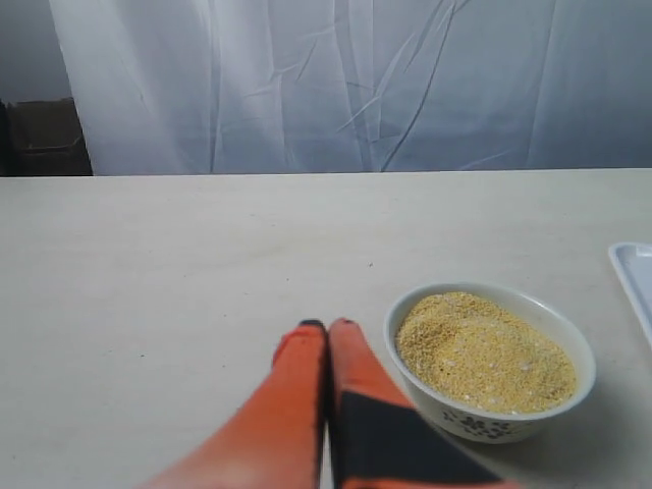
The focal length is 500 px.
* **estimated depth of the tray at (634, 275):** 47 cm
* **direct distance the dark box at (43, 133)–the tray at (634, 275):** 87 cm
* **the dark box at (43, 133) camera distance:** 85 cm
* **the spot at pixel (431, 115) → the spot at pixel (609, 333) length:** 46 cm
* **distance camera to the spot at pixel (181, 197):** 63 cm
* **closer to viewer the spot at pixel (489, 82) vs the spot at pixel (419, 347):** the spot at pixel (419, 347)
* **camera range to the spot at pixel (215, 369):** 37 cm
